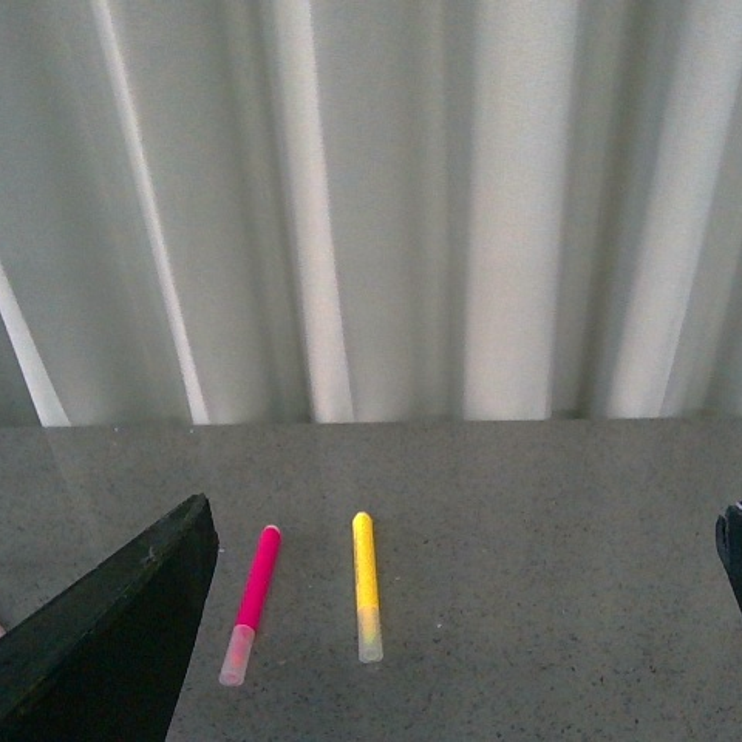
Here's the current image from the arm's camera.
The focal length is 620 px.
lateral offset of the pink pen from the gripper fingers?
12.0 cm left
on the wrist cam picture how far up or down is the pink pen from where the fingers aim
28.5 cm down
